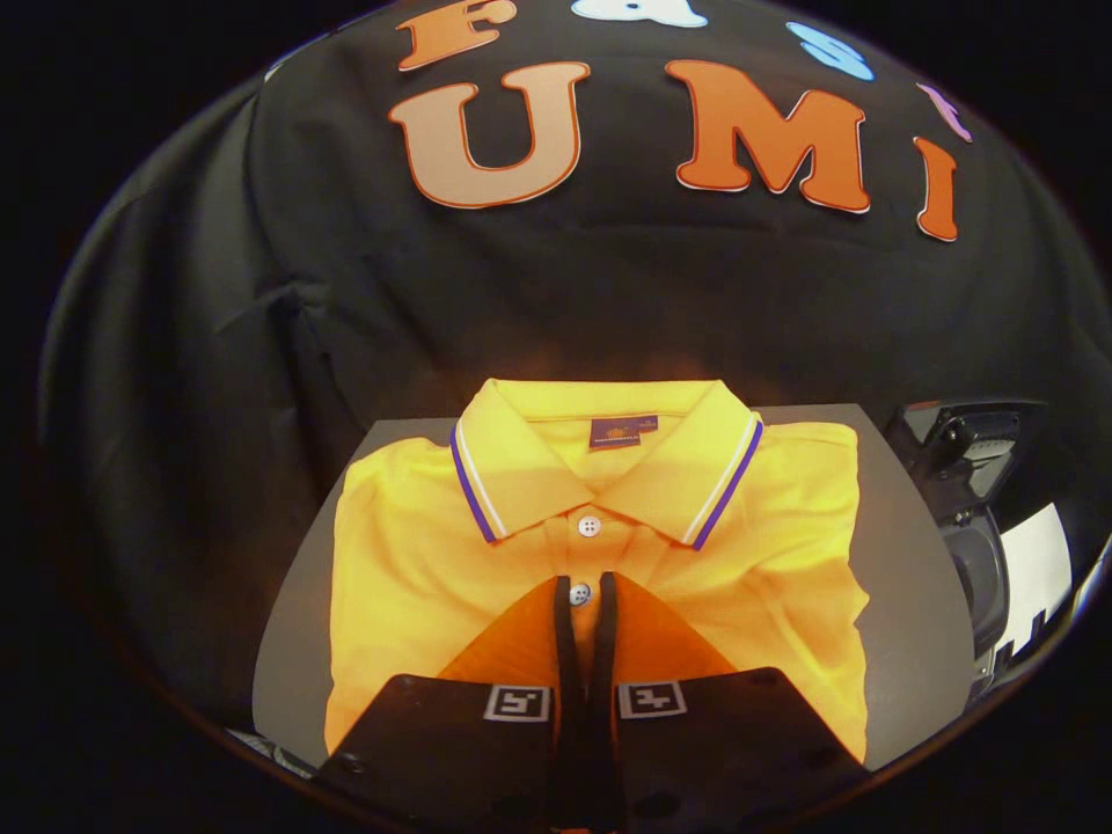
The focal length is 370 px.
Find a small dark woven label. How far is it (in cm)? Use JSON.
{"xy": [623, 431], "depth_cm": 22.6}
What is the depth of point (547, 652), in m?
0.086
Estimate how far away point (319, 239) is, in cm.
42.6
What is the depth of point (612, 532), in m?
0.167
